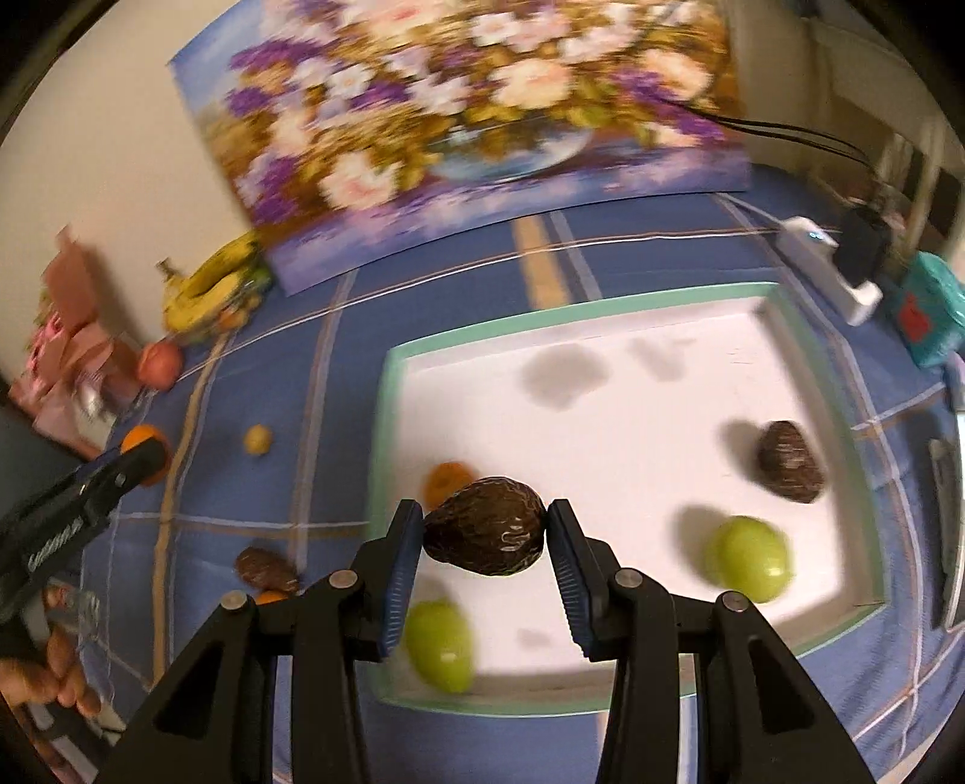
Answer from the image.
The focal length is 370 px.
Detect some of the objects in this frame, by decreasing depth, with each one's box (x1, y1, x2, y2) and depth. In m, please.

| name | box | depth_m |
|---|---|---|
| yellow banana | [163, 271, 244, 333] | 0.389 |
| yellow banana | [180, 232, 258, 298] | 0.360 |
| small yellow fruit | [244, 425, 273, 456] | 0.280 |
| white tray | [370, 283, 885, 715] | 0.212 |
| orange fruit | [422, 461, 476, 511] | 0.199 |
| green apple | [404, 601, 474, 694] | 0.154 |
| green apple | [706, 516, 793, 604] | 0.129 |

